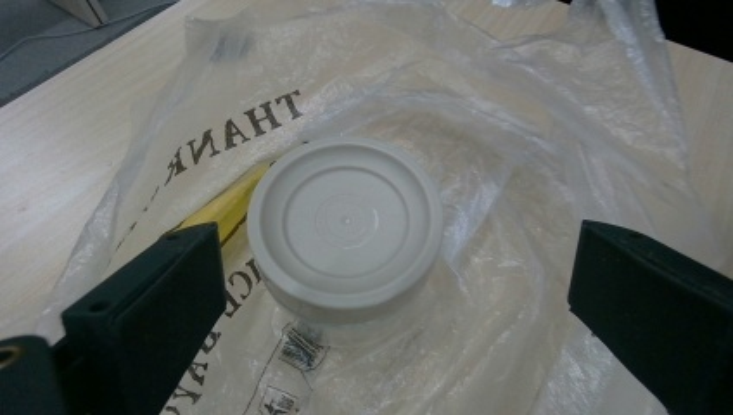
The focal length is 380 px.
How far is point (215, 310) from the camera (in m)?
0.087
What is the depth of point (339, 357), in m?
0.201
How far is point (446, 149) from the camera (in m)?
0.257
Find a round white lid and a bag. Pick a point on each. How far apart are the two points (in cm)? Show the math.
Round white lid: pixel (344, 220), depth ≈ 15.5 cm
Bag: pixel (533, 118), depth ≈ 21.6 cm
Gap across the image ≈ 11.9 cm
Depth gap = 21.6 − 15.5 = 6.1 cm
Distance = √(gap across the image² + depth gap²) = √(11.9² + 6.1²) = 13.4 cm
